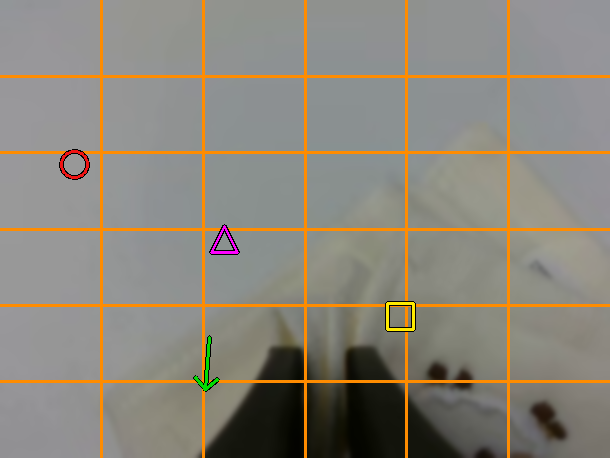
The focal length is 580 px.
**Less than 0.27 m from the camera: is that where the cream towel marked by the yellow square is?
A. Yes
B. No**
A

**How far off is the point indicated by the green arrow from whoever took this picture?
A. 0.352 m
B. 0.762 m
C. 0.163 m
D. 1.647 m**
C

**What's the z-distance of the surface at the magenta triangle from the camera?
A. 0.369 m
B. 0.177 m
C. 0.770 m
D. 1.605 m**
B

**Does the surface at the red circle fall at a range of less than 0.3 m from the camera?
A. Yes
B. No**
A

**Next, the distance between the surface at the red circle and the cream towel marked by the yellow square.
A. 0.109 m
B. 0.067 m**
A

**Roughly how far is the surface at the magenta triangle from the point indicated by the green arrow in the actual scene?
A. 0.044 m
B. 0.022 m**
A

